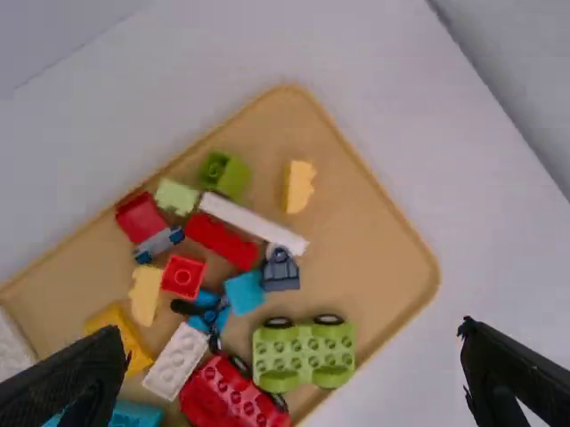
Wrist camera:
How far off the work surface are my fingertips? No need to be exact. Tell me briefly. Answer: The tips are 247 millimetres up.
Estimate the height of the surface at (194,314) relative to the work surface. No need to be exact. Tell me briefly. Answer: Its height is 25 millimetres.
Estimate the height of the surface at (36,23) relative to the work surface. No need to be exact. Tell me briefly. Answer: Its height is 50 millimetres.
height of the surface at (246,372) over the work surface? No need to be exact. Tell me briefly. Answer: It's 22 millimetres up.
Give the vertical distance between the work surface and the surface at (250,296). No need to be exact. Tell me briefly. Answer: It's 32 millimetres up.
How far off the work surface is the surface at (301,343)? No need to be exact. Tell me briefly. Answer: It's 27 millimetres up.
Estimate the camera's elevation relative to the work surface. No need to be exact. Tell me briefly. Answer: It's 341 millimetres up.
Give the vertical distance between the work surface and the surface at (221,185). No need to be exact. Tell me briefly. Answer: It's 36 millimetres up.
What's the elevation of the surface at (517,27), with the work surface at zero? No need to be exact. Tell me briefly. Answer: It's 44 millimetres up.
